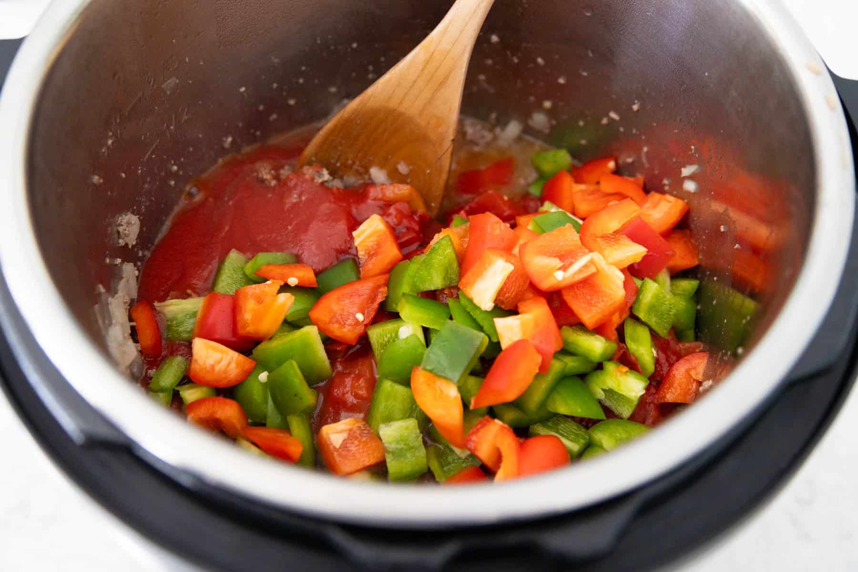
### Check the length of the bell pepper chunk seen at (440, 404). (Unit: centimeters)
3.0 cm

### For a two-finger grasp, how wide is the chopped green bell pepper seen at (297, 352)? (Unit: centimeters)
1.9 cm

